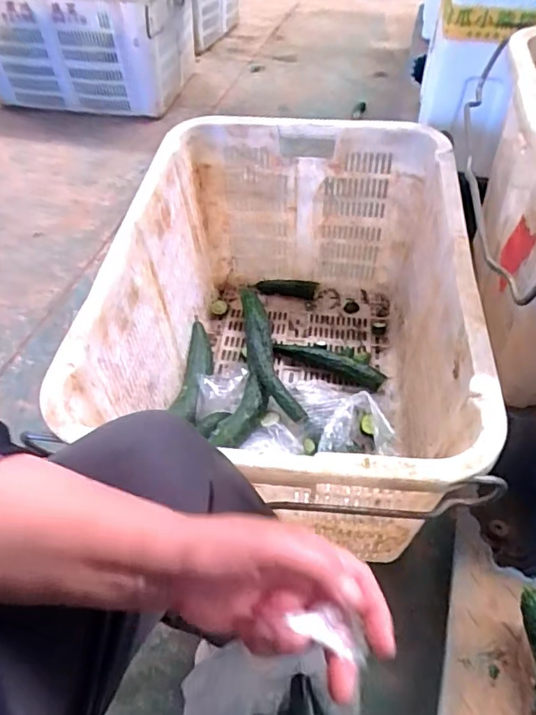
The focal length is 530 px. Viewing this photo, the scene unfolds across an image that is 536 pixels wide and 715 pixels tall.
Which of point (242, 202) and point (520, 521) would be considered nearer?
point (520, 521)

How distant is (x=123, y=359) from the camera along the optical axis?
0.706 m

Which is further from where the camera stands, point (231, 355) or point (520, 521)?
point (231, 355)

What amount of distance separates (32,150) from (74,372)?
106.7 centimetres

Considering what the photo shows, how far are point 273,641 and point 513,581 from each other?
0.434m

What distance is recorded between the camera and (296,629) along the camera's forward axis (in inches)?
12.01

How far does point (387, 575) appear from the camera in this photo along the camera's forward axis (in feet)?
2.507

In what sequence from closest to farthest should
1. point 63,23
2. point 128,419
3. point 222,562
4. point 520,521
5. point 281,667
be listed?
point 222,562, point 128,419, point 281,667, point 520,521, point 63,23

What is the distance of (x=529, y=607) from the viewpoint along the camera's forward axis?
1.815ft

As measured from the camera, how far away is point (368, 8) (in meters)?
2.111

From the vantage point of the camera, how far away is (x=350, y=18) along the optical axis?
6.651 ft

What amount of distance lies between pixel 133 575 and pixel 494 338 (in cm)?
60.7

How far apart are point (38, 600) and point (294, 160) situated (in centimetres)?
84.4

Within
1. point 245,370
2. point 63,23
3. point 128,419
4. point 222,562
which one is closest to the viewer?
point 222,562

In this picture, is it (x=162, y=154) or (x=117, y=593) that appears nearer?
(x=117, y=593)

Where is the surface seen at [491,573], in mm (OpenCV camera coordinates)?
(262, 253, 616)

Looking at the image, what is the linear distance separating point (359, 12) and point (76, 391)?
6.785ft

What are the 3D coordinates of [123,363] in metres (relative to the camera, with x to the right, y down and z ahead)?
(-0.194, 0.008, 0.707)

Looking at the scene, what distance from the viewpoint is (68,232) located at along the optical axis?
126.6cm

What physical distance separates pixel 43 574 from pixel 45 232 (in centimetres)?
112.5

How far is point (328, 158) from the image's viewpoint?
0.965 metres

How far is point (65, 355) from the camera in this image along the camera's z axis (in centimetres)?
57.3

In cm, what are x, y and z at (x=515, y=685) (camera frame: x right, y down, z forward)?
(26.2, 34.7, 55.7)
